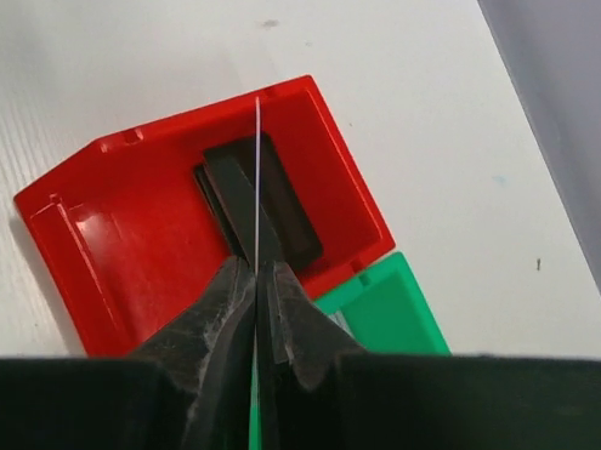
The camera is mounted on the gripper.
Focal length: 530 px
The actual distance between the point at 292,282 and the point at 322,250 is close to 24 centimetres.
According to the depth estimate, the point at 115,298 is 30 centimetres from the camera.
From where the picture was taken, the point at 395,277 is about 32 centimetres away.
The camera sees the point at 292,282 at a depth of 12 centimetres.
